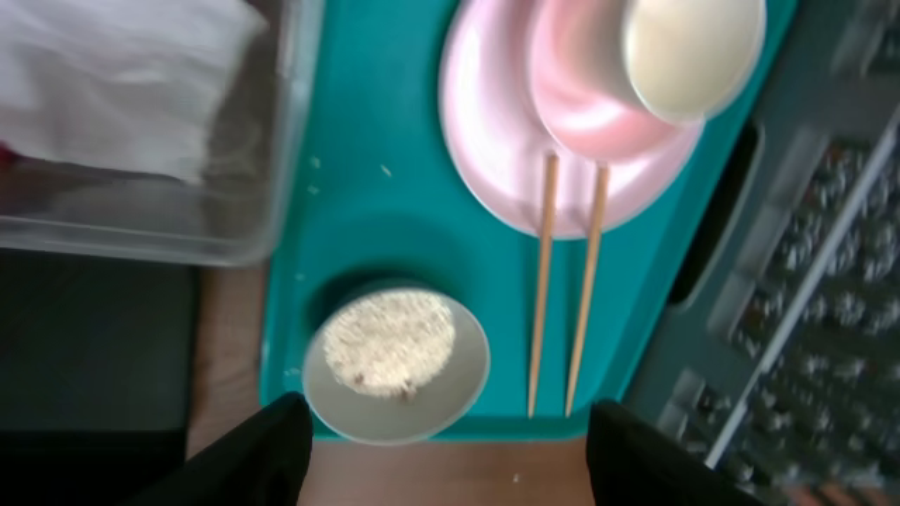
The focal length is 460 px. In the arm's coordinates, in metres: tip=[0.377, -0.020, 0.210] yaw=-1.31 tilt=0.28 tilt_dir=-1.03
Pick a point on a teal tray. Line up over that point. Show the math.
Teal tray: at (388, 218)
Spot straight below the gripper: (359, 185)
Offset right in the picture ≈ 0.018 m
Offset up in the picture ≈ -0.023 m
Picture right, in the arm's axes = (cos(yaw), sin(yaw)) = (cos(-1.31), sin(-1.31)) = (0.258, -0.966)
Picture up, in the arm's axes = (-sin(yaw), cos(yaw)) = (0.966, 0.258)
Move = offset right · picture right + offset up · picture up = 0.018 · (0.258, -0.966) + (-0.023) · (0.966, 0.258) = (-0.018, -0.023) m
Goal = tip + move = (0.377, -0.020) + (-0.018, -0.023) = (0.359, -0.043) m
Distance to move = √((-0.018)² + (-0.023)²) = 0.029 m
Lined up to begin with (within 0.02 m)? 0.029 ≥ 0.02, so no
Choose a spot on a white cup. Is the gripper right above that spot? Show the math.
White cup: at (664, 54)
Spot straight below the gripper: (359, 185)
Offset right in the picture ≈ 0.172 m
Offset up in the picture ≈ 0.078 m
Picture right, in the arm's axes = (cos(yaw), sin(yaw)) = (cos(-1.31), sin(-1.31)) = (0.258, -0.966)
Picture up, in the arm's axes = (-sin(yaw), cos(yaw)) = (0.966, 0.258)
Move = offset right · picture right + offset up · picture up = 0.172 · (0.258, -0.966) + 0.078 · (0.966, 0.258) = (0.120, -0.146) m
Goal = tip + move = (0.377, -0.020) + (0.120, -0.146) = (0.497, -0.166) m
Distance to move = √(0.120² + (-0.146)²) = 0.189 m
Lined up (within 0.02 m)? 0.189 ≥ 0.02, so no
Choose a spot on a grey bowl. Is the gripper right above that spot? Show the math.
Grey bowl: at (373, 420)
Spot straight below the gripper: (359, 185)
Offset right in the picture ≈ -0.003 m
Offset up in the picture ≈ -0.162 m
Picture right, in the arm's axes = (cos(yaw), sin(yaw)) = (cos(-1.31), sin(-1.31)) = (0.258, -0.966)
Picture up, in the arm's axes = (-sin(yaw), cos(yaw)) = (0.966, 0.258)
Move = offset right · picture right + offset up · picture up = -0.003 · (0.258, -0.966) + (-0.162) · (0.966, 0.258) = (-0.157, -0.039) m
Goal = tip + move = (0.377, -0.020) + (-0.157, -0.039) = (0.220, -0.059) m
Distance to move = √((-0.157)² + (-0.039)²) = 0.162 m
Lined up (within 0.02 m)? 0.162 ≥ 0.02, so no
